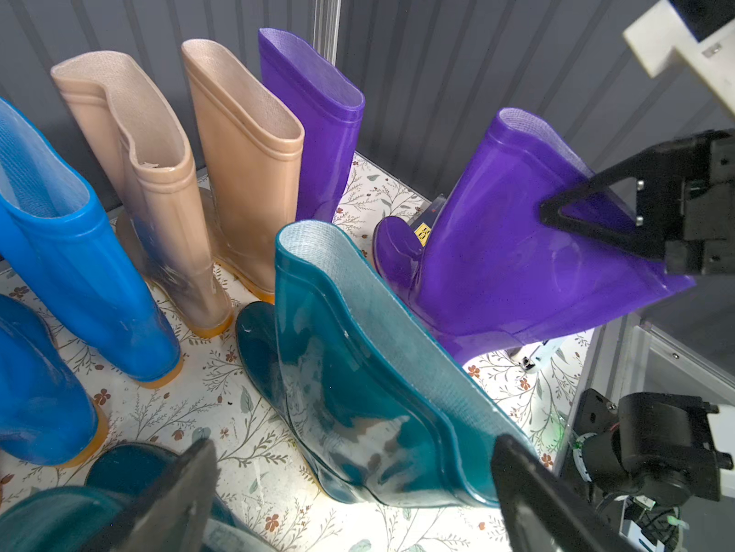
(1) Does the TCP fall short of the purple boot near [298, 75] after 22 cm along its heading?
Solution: Yes
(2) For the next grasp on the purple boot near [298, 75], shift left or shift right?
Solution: Left
